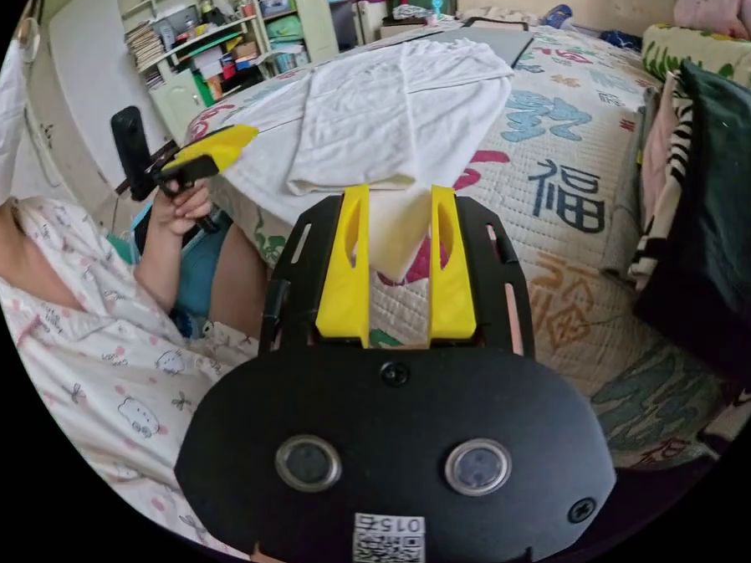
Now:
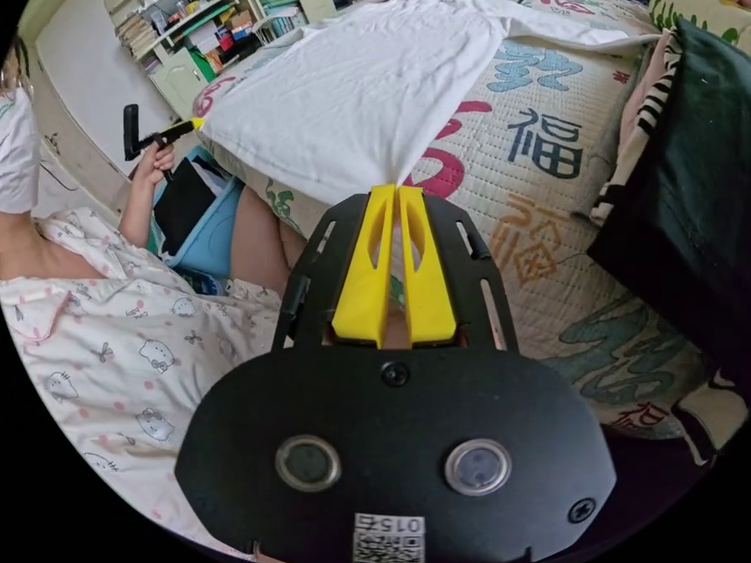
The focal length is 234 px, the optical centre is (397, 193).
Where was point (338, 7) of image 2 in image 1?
[341, 49]
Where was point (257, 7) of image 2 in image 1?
[264, 40]
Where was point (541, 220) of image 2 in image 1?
[573, 279]
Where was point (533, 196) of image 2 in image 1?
[563, 253]
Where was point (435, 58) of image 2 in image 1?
[448, 103]
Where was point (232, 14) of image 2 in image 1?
[239, 43]
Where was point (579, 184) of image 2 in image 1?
[607, 238]
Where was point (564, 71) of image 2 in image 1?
[575, 121]
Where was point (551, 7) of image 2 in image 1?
[552, 57]
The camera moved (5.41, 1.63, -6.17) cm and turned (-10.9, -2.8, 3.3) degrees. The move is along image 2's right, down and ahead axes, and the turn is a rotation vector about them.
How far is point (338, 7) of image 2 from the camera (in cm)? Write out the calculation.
Same point in image 1: (341, 49)
Lens distortion: too large to triangulate
Estimated depth: about 546.3 cm
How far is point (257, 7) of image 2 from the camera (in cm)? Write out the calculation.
Same point in image 1: (264, 40)
Lens distortion: too large to triangulate
Estimated depth: about 385.0 cm
